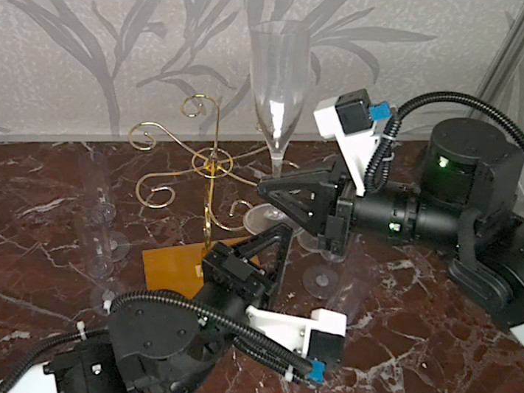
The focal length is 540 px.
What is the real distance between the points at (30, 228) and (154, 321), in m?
0.721
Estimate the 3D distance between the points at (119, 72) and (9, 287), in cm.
48.9
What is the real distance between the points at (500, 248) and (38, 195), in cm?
89.5
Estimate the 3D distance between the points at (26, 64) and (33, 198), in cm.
27.9
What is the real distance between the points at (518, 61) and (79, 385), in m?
1.067
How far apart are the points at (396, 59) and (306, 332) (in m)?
0.826
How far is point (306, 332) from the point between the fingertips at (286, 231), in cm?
11.7
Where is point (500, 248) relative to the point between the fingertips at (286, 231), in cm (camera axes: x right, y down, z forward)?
15.4, 0.4, -12.1
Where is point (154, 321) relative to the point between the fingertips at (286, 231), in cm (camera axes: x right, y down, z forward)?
-13.1, 5.7, -14.9
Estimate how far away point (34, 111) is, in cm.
121.9
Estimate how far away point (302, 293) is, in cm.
99.0
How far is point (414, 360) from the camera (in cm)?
90.9
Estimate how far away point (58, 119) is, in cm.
124.9
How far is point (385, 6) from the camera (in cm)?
104.1
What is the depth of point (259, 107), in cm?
52.8
